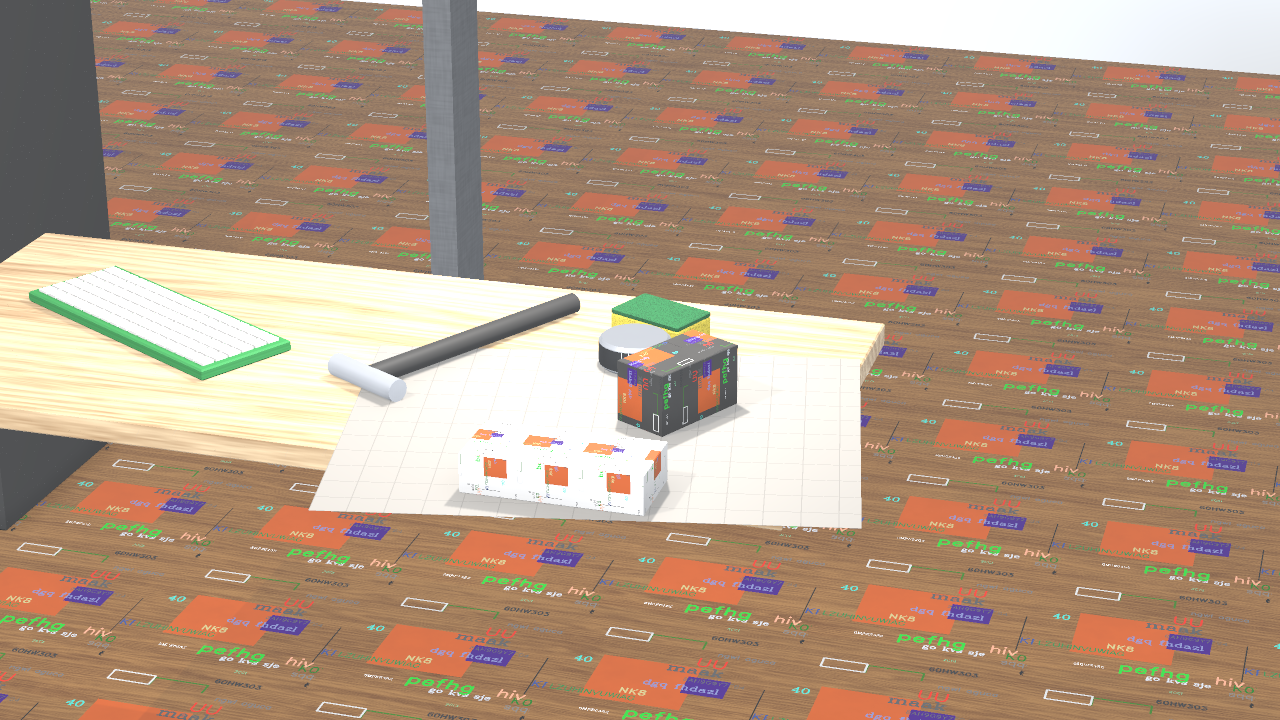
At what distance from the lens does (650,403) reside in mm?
2857

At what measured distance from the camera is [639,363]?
286.5 cm

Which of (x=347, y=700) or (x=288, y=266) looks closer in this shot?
(x=288, y=266)

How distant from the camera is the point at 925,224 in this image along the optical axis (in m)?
6.009

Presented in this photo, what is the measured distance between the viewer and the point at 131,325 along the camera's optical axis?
10.230 feet

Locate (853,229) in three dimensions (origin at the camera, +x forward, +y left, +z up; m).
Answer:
(5.978, -0.491, 0.300)

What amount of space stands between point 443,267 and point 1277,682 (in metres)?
1.889

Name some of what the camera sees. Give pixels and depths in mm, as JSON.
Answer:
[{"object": "box", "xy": [677, 382], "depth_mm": 2854}]

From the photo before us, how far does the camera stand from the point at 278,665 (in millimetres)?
4118

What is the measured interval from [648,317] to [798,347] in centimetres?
18.3

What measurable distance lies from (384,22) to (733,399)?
4865mm

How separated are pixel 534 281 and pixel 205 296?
2.443 m

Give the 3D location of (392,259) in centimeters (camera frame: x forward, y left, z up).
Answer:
(579.9, 55.3, 22.4)

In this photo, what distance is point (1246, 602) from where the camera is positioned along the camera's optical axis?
4.311 metres

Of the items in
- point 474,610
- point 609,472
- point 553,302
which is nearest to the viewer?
point 609,472

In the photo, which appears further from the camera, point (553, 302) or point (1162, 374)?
point (1162, 374)

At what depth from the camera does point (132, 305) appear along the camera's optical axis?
10.427ft

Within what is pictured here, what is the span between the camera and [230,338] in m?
3.080
